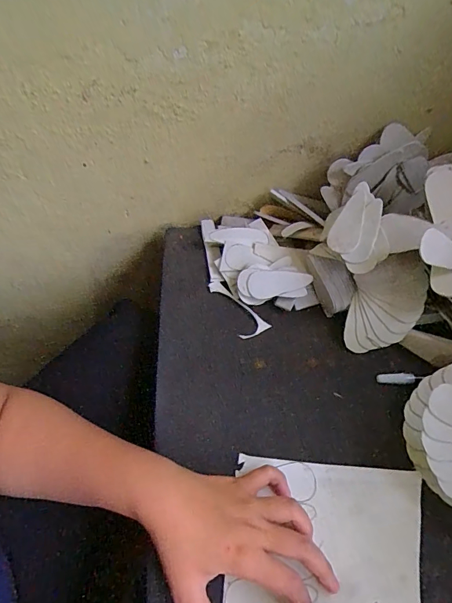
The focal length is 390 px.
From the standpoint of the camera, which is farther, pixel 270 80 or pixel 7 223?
pixel 7 223

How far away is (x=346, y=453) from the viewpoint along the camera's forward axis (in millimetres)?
364

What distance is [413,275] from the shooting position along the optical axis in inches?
15.71

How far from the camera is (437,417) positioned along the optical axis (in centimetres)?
32.8

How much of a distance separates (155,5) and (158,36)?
0.03 meters

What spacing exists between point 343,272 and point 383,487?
211 mm

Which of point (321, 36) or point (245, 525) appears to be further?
point (321, 36)

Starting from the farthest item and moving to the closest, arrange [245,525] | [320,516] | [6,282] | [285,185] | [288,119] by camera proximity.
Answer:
[6,282]
[285,185]
[288,119]
[320,516]
[245,525]

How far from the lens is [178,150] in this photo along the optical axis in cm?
44.3

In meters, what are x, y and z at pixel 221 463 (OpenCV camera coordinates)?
(-0.004, 0.148, 0.355)

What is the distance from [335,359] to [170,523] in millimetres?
228

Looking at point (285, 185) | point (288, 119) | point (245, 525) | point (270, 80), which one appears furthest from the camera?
point (285, 185)

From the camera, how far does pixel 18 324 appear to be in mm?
696

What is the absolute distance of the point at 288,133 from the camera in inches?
17.30

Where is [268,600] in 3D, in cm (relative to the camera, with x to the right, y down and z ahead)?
(3.3, 23.2, 30.2)

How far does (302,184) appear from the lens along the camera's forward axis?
0.50 meters

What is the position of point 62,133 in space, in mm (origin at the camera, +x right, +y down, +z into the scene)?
(-175, -180, 418)

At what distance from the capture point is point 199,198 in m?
0.50

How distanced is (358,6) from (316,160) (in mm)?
156

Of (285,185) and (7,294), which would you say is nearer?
(285,185)

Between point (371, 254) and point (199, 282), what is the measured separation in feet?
0.63

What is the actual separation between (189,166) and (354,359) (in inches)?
11.43

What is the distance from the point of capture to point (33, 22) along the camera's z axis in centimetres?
34.1
